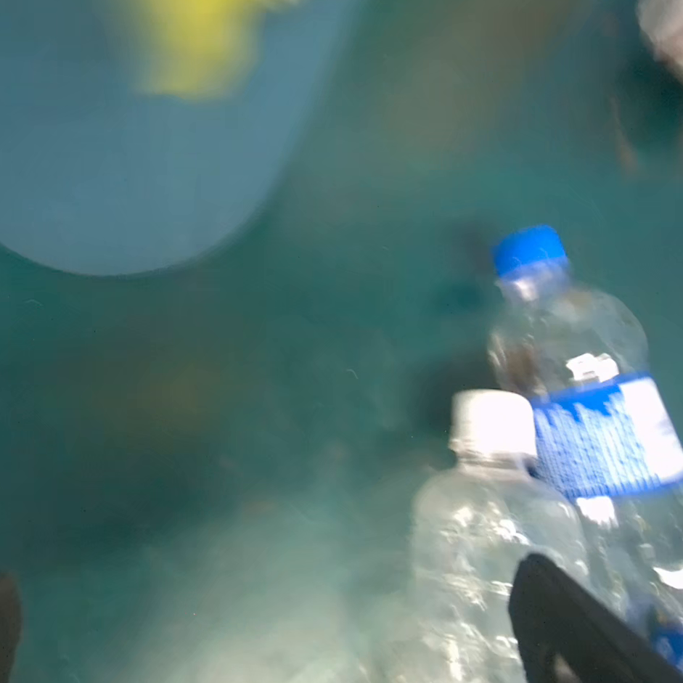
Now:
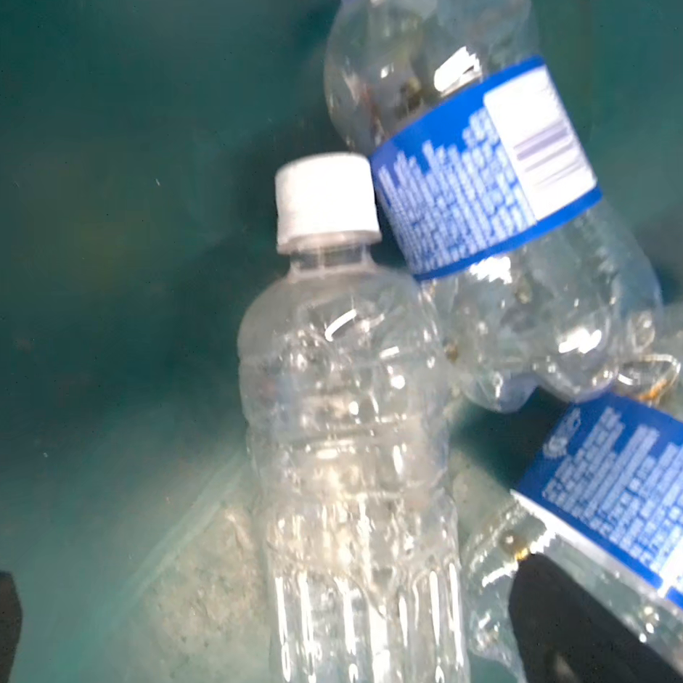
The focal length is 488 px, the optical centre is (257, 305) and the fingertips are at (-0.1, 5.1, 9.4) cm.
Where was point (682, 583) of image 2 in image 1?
out of view
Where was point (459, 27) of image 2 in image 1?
[597, 338]
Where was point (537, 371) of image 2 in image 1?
[651, 593]
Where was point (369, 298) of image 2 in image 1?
[535, 499]
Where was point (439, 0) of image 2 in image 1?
[588, 319]
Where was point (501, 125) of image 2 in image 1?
[628, 407]
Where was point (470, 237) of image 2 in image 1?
[607, 474]
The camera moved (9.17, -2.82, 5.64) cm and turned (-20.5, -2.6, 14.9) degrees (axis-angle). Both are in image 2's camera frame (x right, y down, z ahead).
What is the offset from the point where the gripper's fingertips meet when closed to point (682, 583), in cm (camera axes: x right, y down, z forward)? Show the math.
Match in image 1: out of view, so can't triangulate
Estimated depth: about 13.3 cm
Right of the camera: about 11.7 cm
Down from the camera: about 7.0 cm
Offset = (right, down, depth) - fingertips = (11.7, 7.0, 13.3) - (-0.1, 5.1, 9.4) = (11.8, 1.9, 3.9) cm
Between the fingers? no
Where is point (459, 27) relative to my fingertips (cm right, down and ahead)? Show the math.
Match in image 1: (597, 338)
Lens distortion: small
Corrected for the turn = (597, 338) rotated by (20.5, 2.6, -14.9) degrees = (632, 54)
Disparity in x = 632 - 459 = 173 px
Pixels from centre = 632 - 257 = 375 px
Depth = (focal length * move right - pixels from centre * move ahead) / disparity = (488 * 9.17 - 375 * 5.64) / 173 = (4474.96 - 2115) / 173 = 2359.96 / 173 = 13.6 cm
Right of the camera: about 5.6 cm
Down from the camera: about -7.3 cm
Offset = (right, down, depth) - fingertips = (5.6, -7.3, 13.6) - (-0.1, 5.1, 9.4) = (5.7, -12.4, 4.2) cm
Between the fingers? no
